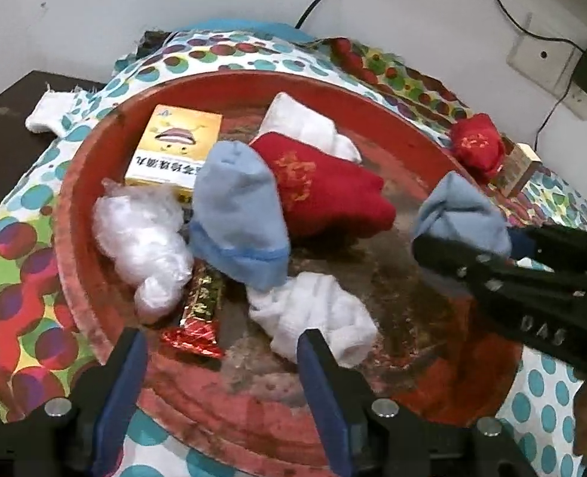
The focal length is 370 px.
Operator: Tell me how far it is between the red sock at x=323, y=189 and the white plastic wad at x=144, y=242. Report lengths in inches. Just the number.
Robot: 4.1
Operator: Am I right that the yellow box at x=174, y=147 is closer to the camera than the red-gold snack bar at x=198, y=315, or not? (yes/no)
Robot: No
Operator: What depth does the camera see the point at x=152, y=207 at (inches)? Just the number.
Robot: 7.1
Operator: how far is the yellow box at x=174, y=147 from the red-gold snack bar at x=198, y=315 in real life
Report lengths in inches. Just the number.
Robot: 4.5
Operator: For this image, is the point at x=198, y=52 less than 30 in away from the camera? (yes/no)
Robot: Yes
Operator: Compute the depth of the white plastic wad at x=144, y=242 in camera coordinates. Report lengths in inches. Just the number.
Robot: 6.6
Operator: The round red tray at x=75, y=242 or the red sock at x=323, y=189: which one is nearer the camera?
Robot: round red tray
